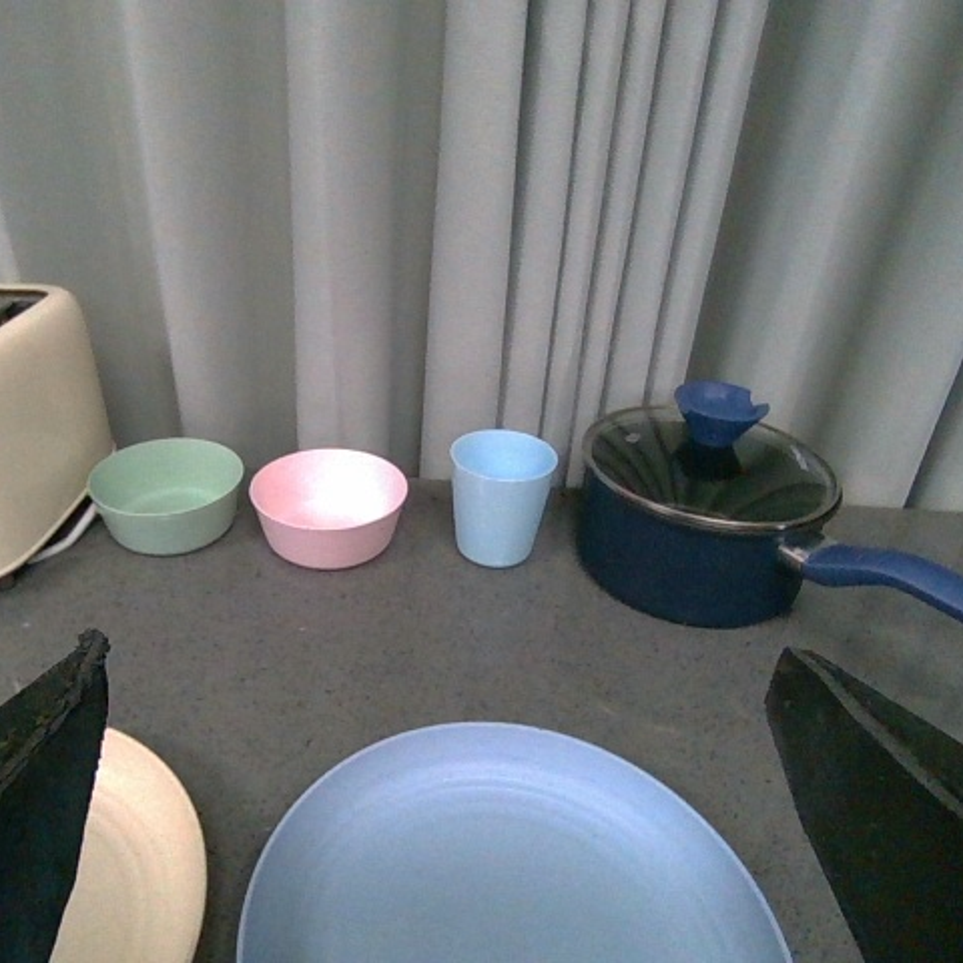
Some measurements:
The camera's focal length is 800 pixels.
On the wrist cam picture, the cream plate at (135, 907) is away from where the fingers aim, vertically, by 264 mm down.
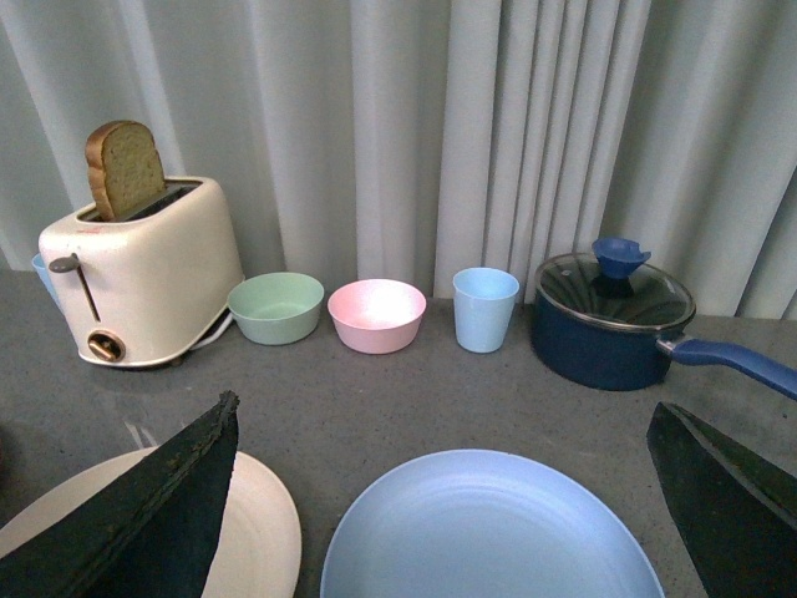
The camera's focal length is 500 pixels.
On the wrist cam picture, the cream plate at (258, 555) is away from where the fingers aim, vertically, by 263 mm down.
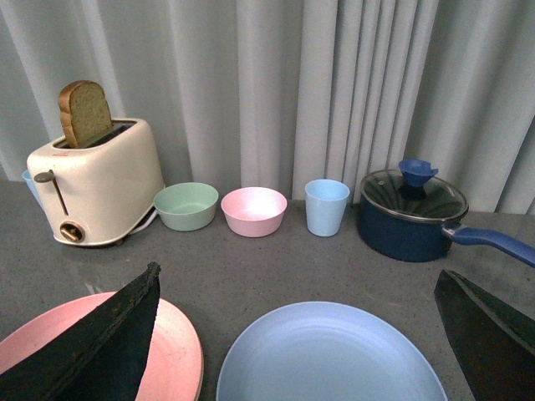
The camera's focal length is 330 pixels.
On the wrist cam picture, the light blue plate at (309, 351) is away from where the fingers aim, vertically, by 272 mm down.
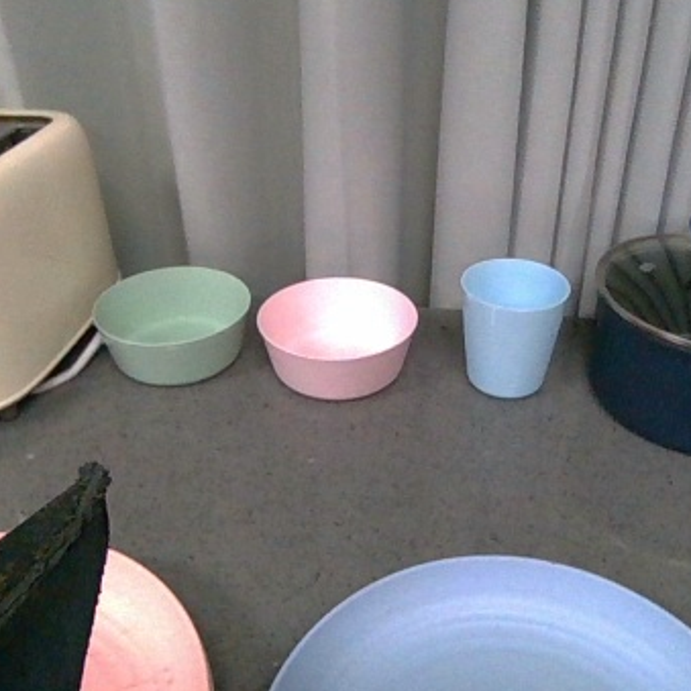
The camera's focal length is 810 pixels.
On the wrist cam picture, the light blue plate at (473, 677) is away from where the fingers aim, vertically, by 273 mm down.
